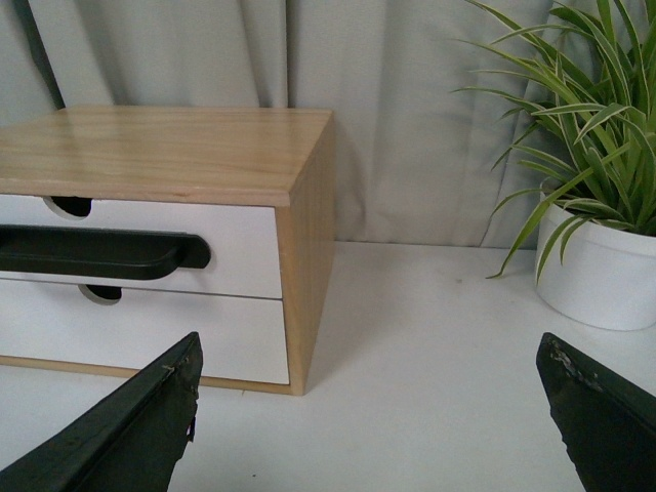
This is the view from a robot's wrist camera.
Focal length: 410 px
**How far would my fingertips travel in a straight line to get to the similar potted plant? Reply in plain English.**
Distance from the fingertips to the similar potted plant: 0.416 m.

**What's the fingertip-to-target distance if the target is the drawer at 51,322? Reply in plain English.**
The Euclidean distance from the gripper fingertips to the drawer at 51,322 is 0.384 m.

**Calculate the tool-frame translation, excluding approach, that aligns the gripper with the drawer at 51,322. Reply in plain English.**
The in-plane displacement from the gripper axis to the drawer at 51,322 amounts to 0.266 m to the left and 0.176 m down.

